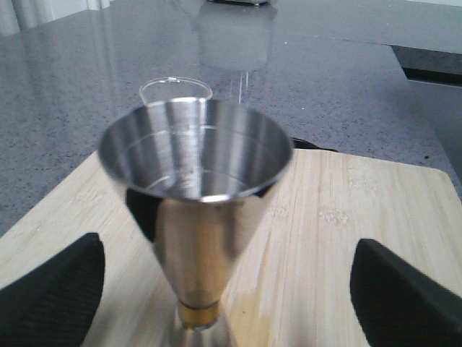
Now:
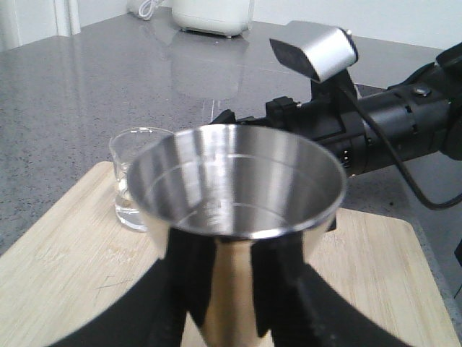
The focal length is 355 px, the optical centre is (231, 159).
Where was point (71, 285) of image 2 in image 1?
[109, 221]
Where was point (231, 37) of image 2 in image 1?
[259, 5]
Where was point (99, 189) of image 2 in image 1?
hidden
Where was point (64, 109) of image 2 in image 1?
[97, 75]
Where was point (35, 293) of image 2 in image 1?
[77, 227]
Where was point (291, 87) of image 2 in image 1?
[321, 49]
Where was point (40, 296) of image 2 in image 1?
[82, 230]
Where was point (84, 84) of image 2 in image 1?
[114, 53]
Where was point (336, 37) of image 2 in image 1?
moved
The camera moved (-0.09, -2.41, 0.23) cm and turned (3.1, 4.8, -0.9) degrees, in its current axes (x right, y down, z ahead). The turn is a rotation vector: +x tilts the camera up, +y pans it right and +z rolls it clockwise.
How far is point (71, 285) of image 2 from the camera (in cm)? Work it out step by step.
In image 1: (109, 221)
Lens distortion: small
Without the rotation = (109, 221) rotated by (-3.1, -4.8, 0.9) degrees = (72, 241)
Disparity in y = 241 - 285 = -44 px
Pixels from centre = 241 - 159 = 82 px
Depth = (focal length * move down - pixels from centre * move ahead) / disparity = (355 * (-2.41) - 82 * 0.23) / (-44) = (-855.55 - 18.86) / (-44) = -874.41 / (-44) = 19.9 cm
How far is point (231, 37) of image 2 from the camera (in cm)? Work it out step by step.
In image 1: (259, 5)
Lens distortion: small
Without the rotation = (259, 5) rotated by (-3.1, -4.8, 0.9) degrees = (231, 28)
Disparity in y = 28 - 37 = -9 px, too small to triangulate
Estimated depth ≈ 96.2 cm
